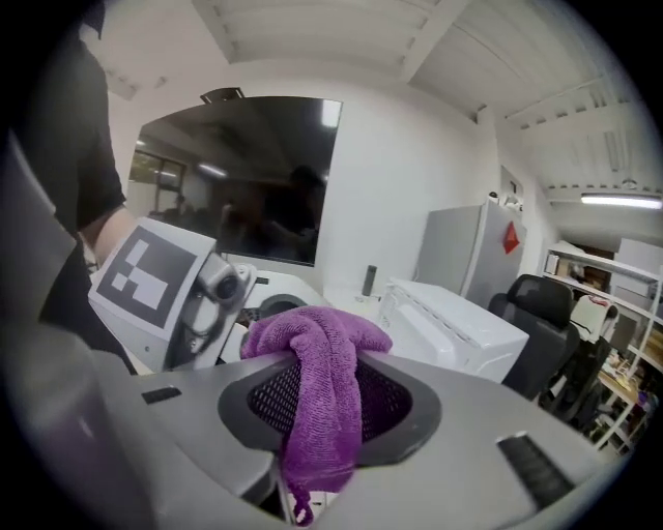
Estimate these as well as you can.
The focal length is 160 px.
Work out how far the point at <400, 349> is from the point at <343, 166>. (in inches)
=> 45.8 inches.
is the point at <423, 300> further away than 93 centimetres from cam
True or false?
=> False.
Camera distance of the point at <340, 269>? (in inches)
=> 46.2 inches.
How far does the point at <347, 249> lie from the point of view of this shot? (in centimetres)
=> 115.0 centimetres.
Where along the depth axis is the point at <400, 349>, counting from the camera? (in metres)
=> 0.433 metres.
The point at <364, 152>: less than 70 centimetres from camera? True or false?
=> False.
